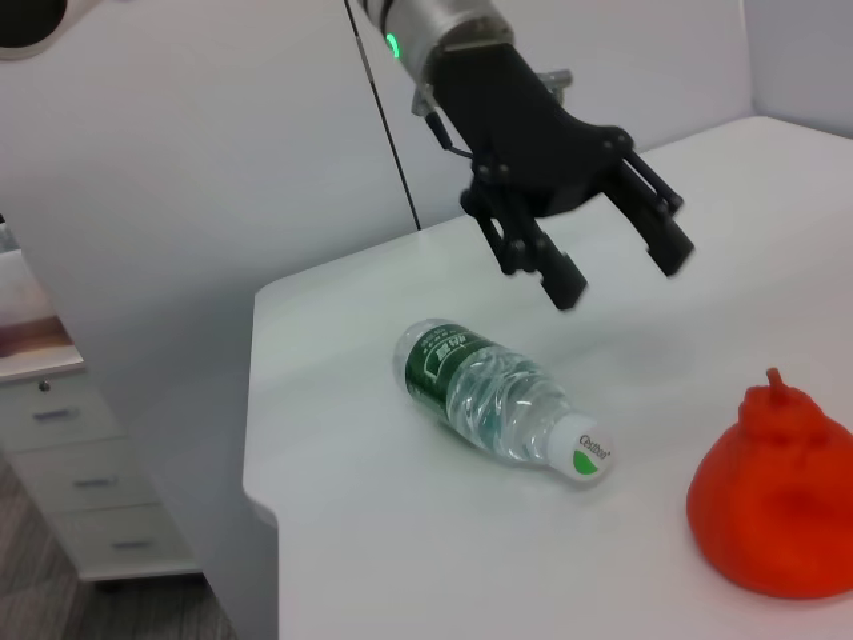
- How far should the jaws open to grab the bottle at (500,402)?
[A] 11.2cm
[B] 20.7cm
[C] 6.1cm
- [C]
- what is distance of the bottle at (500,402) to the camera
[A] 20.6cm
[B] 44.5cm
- [B]
